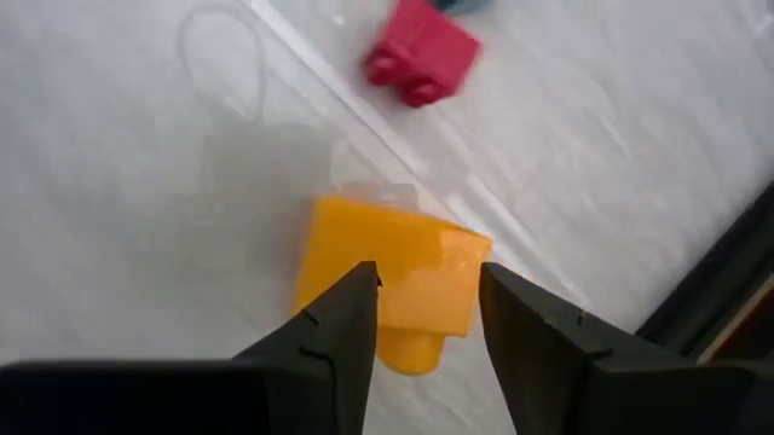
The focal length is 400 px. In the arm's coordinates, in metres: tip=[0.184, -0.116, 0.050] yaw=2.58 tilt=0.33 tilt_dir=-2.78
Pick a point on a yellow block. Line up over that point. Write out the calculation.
Yellow block: pixel (399, 284)
Where the gripper would land: (403, 265)
Error right in the picture ≈ -0.001 m
Error up in the picture ≈ -0.006 m
Picture right, in the arm's axes = (cos(yaw), sin(yaw)) = (cos(2.58), sin(2.58)) = (-0.846, 0.533)
Picture up, in the arm's axes = (-sin(yaw), cos(yaw)) = (-0.533, -0.846)
Move = error right · picture right + error up · picture up = -0.001 · (-0.846, 0.533) + (-0.006) · (-0.533, -0.846) = (0.004, 0.005) m
New position = tip + move = (0.184, -0.116) + (0.004, 0.005) = (0.188, -0.111) m
Length of the move = √(0.004² + 0.005²) = 0.006 m
Already lined up (within 0.02 m)? 0.006 < 0.02, so yes
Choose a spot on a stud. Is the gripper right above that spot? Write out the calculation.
Stud: pixel (411, 351)
Where the gripper would land: (403, 265)
Error right in the picture ≈ 0.004 m
Error up in the picture ≈ -0.031 m
Picture right, in the arm's axes = (cos(yaw), sin(yaw)) = (cos(2.58), sin(2.58)) = (-0.846, 0.533)
Picture up, in the arm's axes = (-sin(yaw), cos(yaw)) = (-0.533, -0.846)
Move = error right · picture right + error up · picture up = 0.004 · (-0.846, 0.533) + (-0.031) · (-0.533, -0.846) = (0.013, 0.028) m
New position = tip + move = (0.184, -0.116) + (0.013, 0.028) = (0.197, -0.088) m
Length of the move = √(0.013² + 0.028²) = 0.031 m
Lined up (within 0.02 m)? 0.031 ≥ 0.02, so no
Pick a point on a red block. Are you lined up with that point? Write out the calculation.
Red block: pixel (422, 51)
Where the gripper would land: (403, 265)
Error right in the picture ≈ 0.007 m
Error up in the picture ≈ 0.071 m
Picture right, in the arm's axes = (cos(yaw), sin(yaw)) = (cos(2.58), sin(2.58)) = (-0.846, 0.533)
Picture up, in the arm's axes = (-sin(yaw), cos(yaw)) = (-0.533, -0.846)
Move = error right · picture right + error up · picture up = 0.007 · (-0.846, 0.533) + 0.071 · (-0.533, -0.846) = (-0.044, -0.056) m
New position = tip + move = (0.184, -0.116) + (-0.044, -0.056) = (0.140, -0.172) m
Length of the move = √((-0.044)² + (-0.056)²) = 0.071 m
Lined up (within 0.02 m)? 0.071 ≥ 0.02, so no
